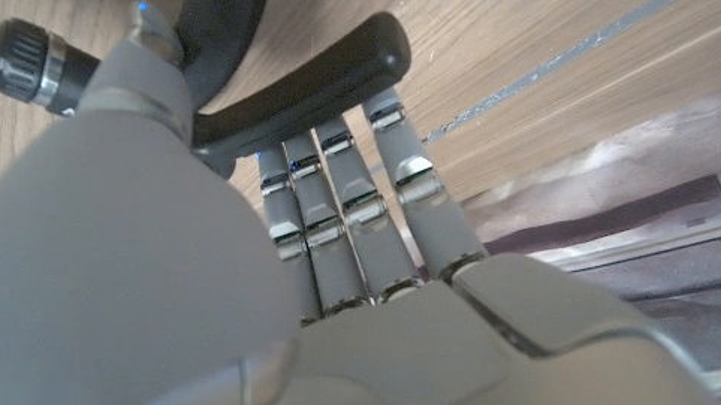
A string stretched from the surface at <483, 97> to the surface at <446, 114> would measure 1.3 in.
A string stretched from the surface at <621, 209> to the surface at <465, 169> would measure 8.3 in.
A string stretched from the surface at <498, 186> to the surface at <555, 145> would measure 4.2 in.
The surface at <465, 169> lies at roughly 18.3 in from the camera.
